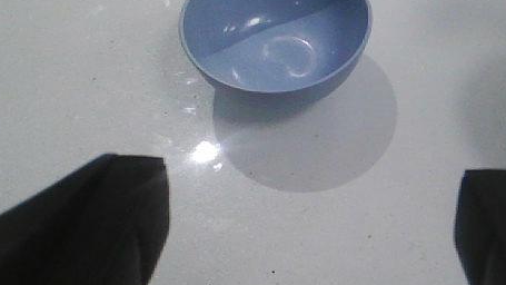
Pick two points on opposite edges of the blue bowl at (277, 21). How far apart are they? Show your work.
Actual size ≈ 13.3 cm
Edges: (180, 19), (369, 27)
Apparent size = √((369 - 180)² + (27 - 19)²) = 189 px
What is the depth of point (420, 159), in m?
0.375
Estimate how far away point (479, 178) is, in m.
0.105
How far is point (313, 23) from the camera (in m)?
0.440
